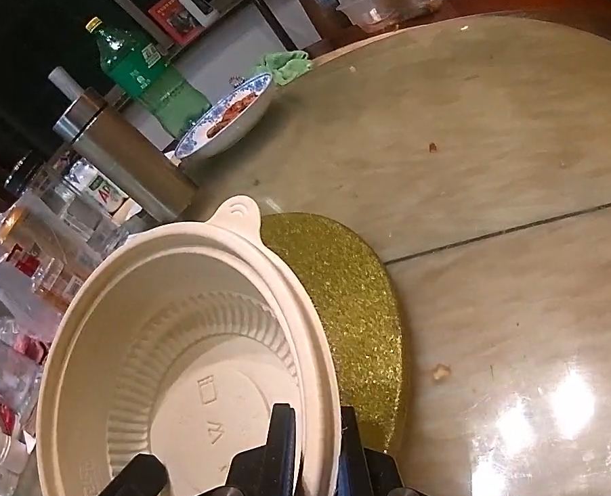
<question>between point (19, 351) and point (195, 26) which is further from camera
Answer in a sentence.</question>
<answer>That would be point (195, 26).</answer>
<question>In this picture, how far from the camera is point (39, 449)? (in cm) Answer in a sentence.</question>
<answer>That's 14 cm.</answer>
<question>So how far is point (39, 449) from point (408, 55)? (in cm) Tell me briefly.</question>
<answer>Roughly 51 cm.</answer>
<question>Checking: how far is point (400, 235) from my camera right now? (in cm) Tell me briefly.</question>
<answer>Estimated at 27 cm.</answer>
